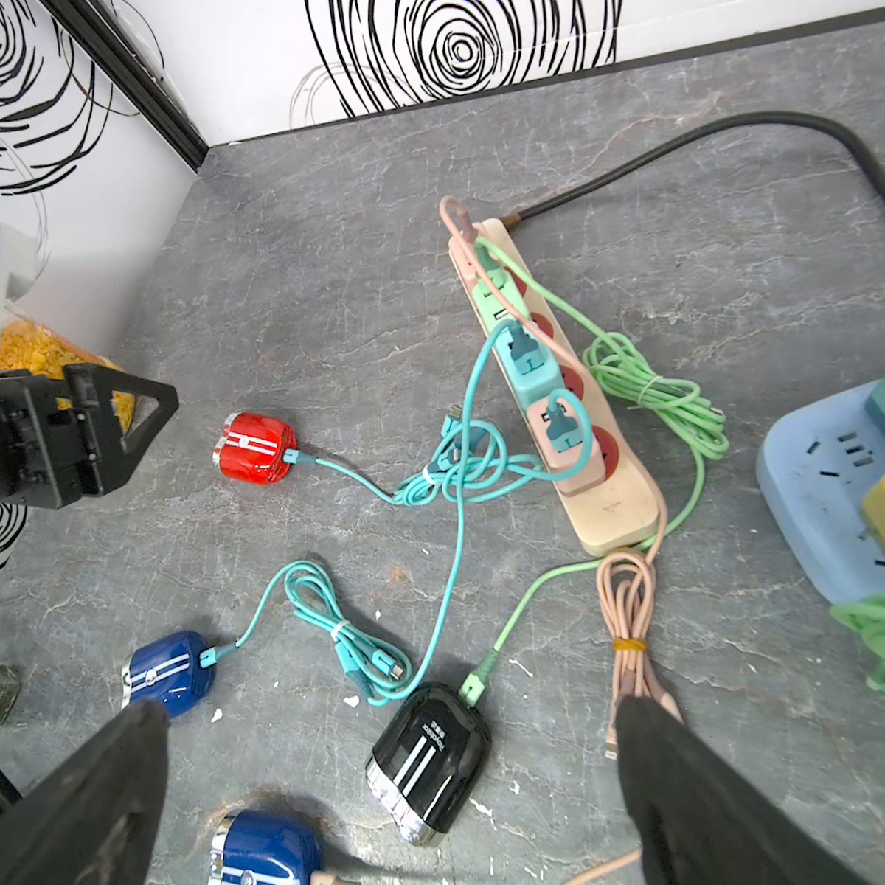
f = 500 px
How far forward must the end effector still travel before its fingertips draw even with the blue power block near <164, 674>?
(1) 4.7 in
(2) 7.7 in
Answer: (2)
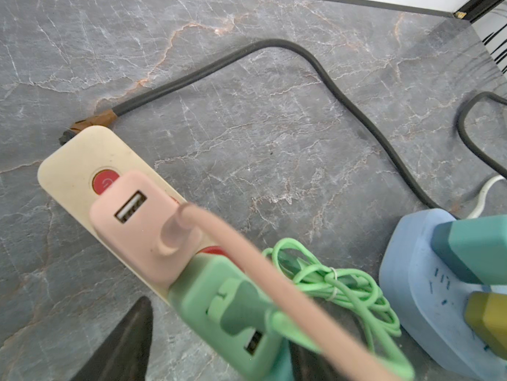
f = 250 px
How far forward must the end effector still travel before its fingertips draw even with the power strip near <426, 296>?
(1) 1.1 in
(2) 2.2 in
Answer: (2)
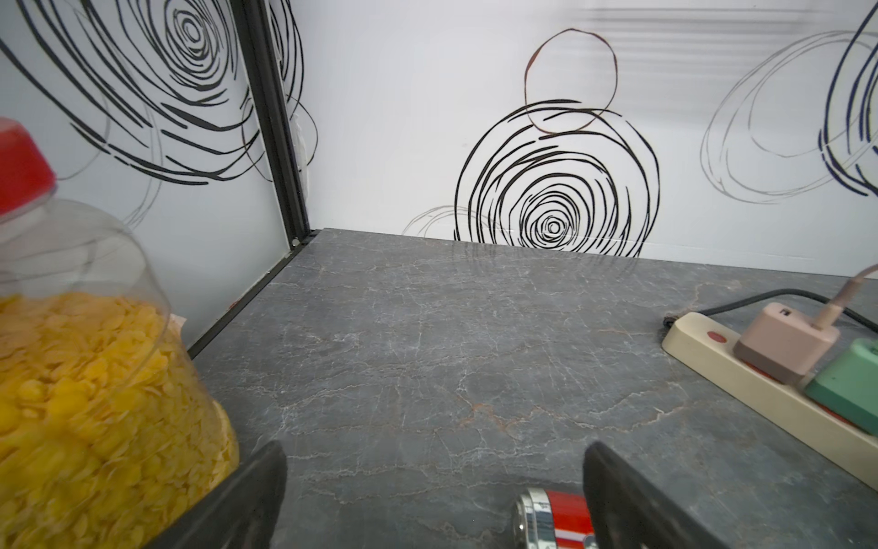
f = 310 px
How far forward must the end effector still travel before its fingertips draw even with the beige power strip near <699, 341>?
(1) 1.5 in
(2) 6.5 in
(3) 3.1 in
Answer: (2)
